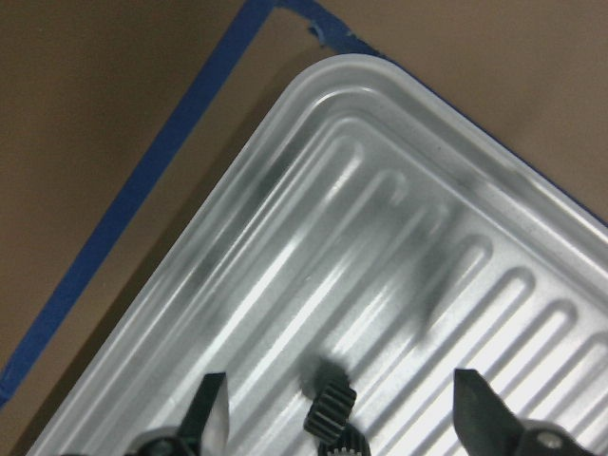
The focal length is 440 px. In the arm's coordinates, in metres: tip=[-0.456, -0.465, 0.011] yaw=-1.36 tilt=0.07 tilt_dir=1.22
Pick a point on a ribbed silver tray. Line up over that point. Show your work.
Ribbed silver tray: pixel (362, 189)
Spot straight below the gripper: (338, 376)
Error right in the image ≈ 0.010 m
Error up in the image ≈ 0.071 m
Image right, in the arm's axes = (cos(yaw), sin(yaw)) = (cos(-1.36), sin(-1.36)) = (0.209, -0.978)
Image up, in the arm's axes = (-sin(yaw), cos(yaw)) = (0.978, 0.209)
Move = error right × image right + error up × image up = 0.010 × (0.209, -0.978) + 0.071 × (0.978, 0.209) = (0.072, 0.005) m
Goal = tip + move = (-0.456, -0.465) + (0.072, 0.005) = (-0.384, -0.460) m
Length of the move = √(0.072² + 0.005²) = 0.072 m
Lined up before the move (within 0.02 m)? 0.072 ≥ 0.02, so no
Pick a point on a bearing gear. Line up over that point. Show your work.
Bearing gear: pixel (330, 410)
Spot straight below the gripper: (338, 376)
Error right in the image ≈ -0.004 m
Error up in the image ≈ -0.009 m
Image right, in the arm's axes = (cos(yaw), sin(yaw)) = (cos(-1.36), sin(-1.36)) = (0.209, -0.978)
Image up, in the arm's axes = (-sin(yaw), cos(yaw)) = (0.978, 0.209)
Move = error right × image right + error up × image up = -0.004 × (0.209, -0.978) + (-0.009) × (0.978, 0.209) = (-0.010, 0.002) m
Goal = tip + move = (-0.456, -0.465) + (-0.010, 0.002) = (-0.466, -0.463) m
Length of the move = √((-0.010)² + 0.002²) = 0.010 m
Lined up before the move (within 0.02 m)? 0.010 < 0.02, so yes
